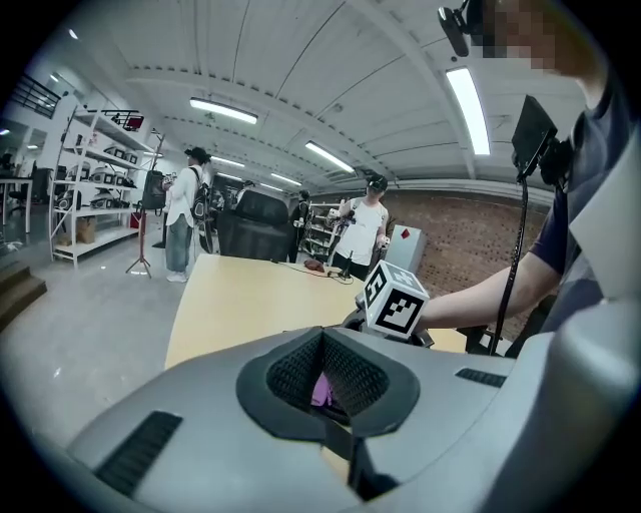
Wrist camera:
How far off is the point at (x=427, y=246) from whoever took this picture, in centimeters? 269.3 centimeters.
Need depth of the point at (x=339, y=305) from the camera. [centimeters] 59.7 centimeters.
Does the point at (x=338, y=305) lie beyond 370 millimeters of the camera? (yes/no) Yes.
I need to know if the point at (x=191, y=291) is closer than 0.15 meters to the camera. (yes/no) No.
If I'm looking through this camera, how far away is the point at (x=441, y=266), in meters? 2.422 meters.
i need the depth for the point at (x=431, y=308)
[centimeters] 20.3 centimeters.
